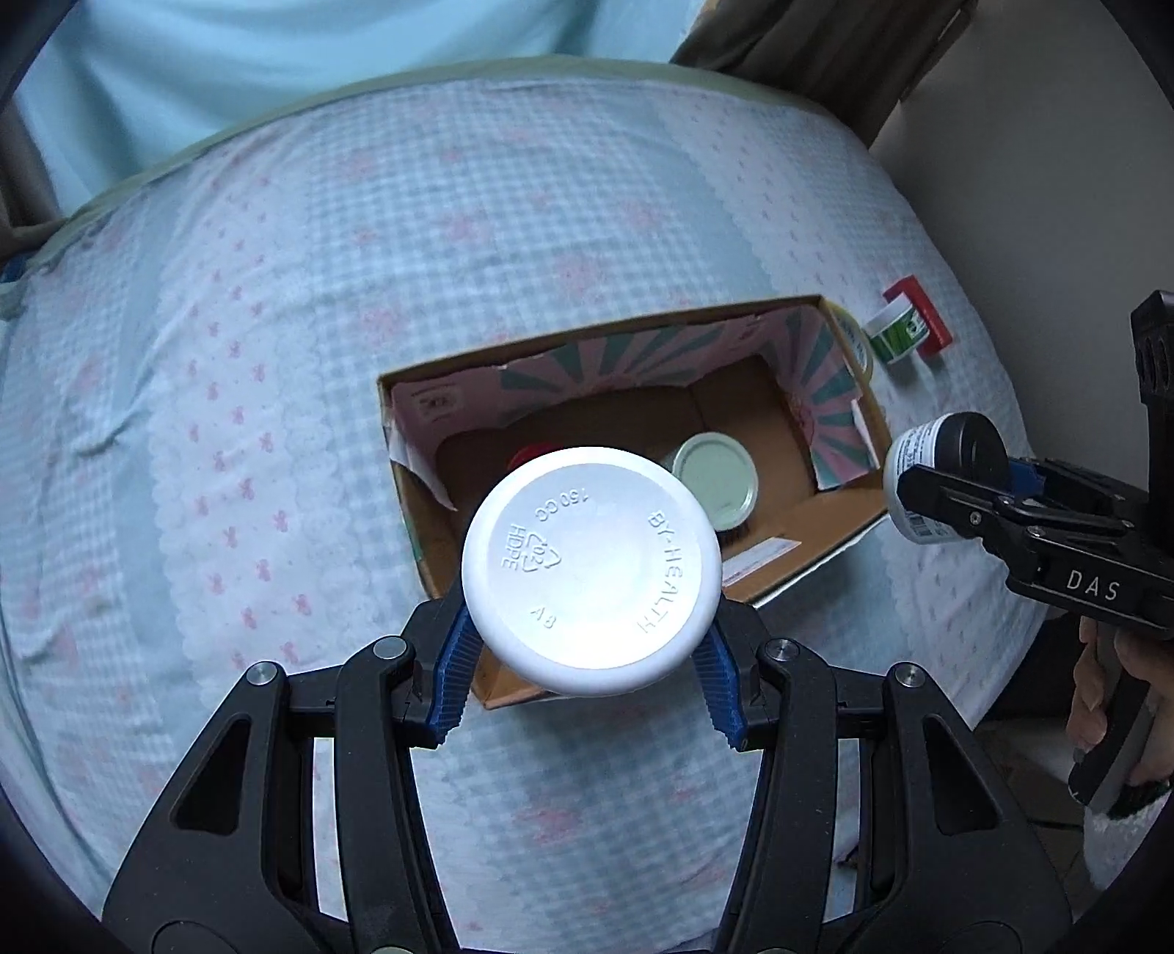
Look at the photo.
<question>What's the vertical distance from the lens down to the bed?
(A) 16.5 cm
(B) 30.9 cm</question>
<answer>(B)</answer>
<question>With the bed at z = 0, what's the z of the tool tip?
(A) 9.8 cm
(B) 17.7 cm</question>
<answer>(B)</answer>
